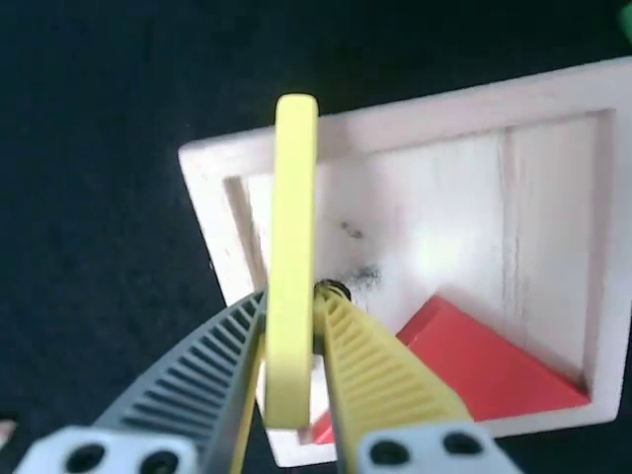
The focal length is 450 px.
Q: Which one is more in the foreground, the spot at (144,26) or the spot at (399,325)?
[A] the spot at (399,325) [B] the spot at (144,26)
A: B
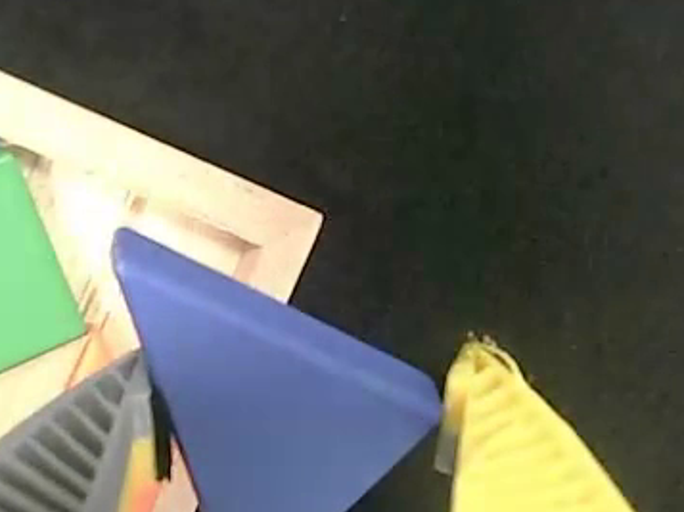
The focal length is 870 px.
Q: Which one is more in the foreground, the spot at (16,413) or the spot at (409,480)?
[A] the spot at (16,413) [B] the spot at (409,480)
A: A
